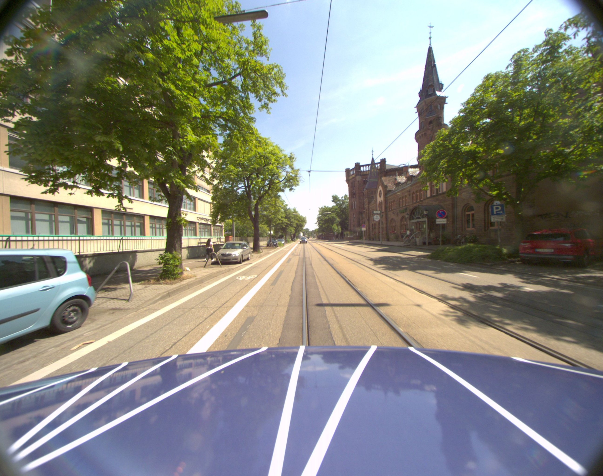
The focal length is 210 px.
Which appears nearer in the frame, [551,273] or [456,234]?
[551,273]

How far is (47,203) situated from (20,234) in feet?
8.28

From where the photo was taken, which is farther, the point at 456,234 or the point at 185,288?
the point at 456,234

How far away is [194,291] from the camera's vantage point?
24.4 ft

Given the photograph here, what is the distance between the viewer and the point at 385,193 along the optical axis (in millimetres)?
37592

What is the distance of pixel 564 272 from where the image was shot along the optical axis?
8.49 metres

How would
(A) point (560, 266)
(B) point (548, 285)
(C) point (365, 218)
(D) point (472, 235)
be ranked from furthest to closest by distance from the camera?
(C) point (365, 218)
(D) point (472, 235)
(A) point (560, 266)
(B) point (548, 285)

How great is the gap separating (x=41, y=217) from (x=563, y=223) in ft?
117

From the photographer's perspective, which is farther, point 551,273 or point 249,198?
point 249,198

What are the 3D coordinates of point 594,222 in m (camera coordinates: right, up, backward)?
(18.27, 1.11, -13.23)

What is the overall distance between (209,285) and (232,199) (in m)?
13.1

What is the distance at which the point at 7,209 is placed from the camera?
12.9 metres

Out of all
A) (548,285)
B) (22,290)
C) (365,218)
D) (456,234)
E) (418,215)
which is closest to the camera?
(22,290)

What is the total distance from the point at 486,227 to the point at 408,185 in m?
14.2

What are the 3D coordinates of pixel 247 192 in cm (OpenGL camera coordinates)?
(-580, 502, -2216)

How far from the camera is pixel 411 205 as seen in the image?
2938cm

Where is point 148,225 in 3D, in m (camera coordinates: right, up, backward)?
(-17.90, 1.77, -24.55)

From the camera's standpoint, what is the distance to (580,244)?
8.48 meters

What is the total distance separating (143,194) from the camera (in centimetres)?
2398

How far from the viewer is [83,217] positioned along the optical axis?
17578 millimetres

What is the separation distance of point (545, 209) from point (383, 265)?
12.6 meters

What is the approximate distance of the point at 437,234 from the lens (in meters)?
23.6

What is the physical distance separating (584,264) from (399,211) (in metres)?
25.0
